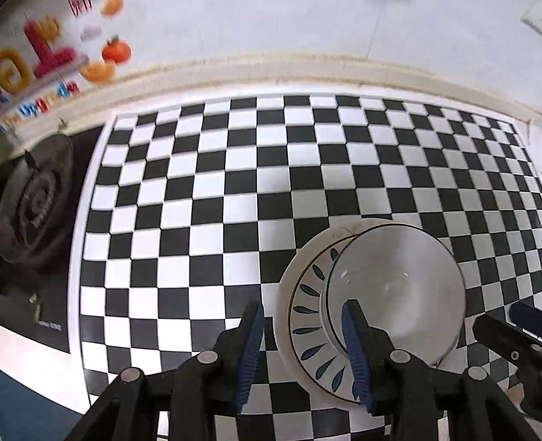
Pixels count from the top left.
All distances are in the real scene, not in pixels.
- distance between pixel column 289, row 106 and pixel column 171, row 338: 37.3 cm.
- pixel column 289, row 106/pixel column 244, row 359 closer to camera: Pixel column 244, row 359.
- farther of pixel column 171, row 338 and pixel column 197, row 30: Pixel column 197, row 30.
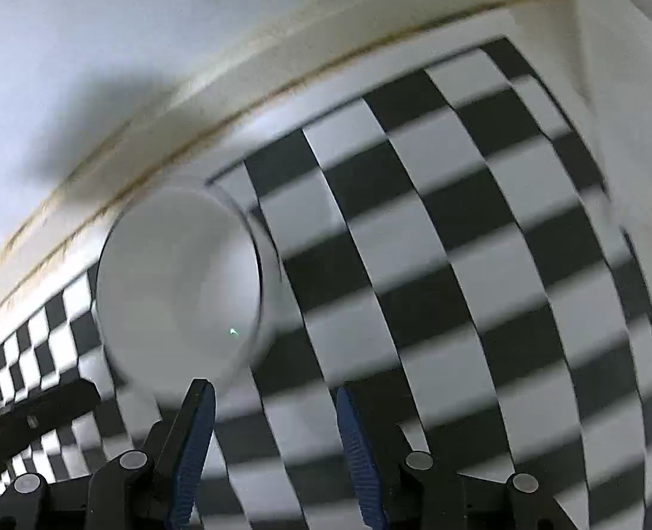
- distance between pixel column 462, row 16 and pixel column 141, row 61: 19.9 cm.
- farther of pixel column 253, row 505 and pixel column 553, row 127: Pixel column 253, row 505.
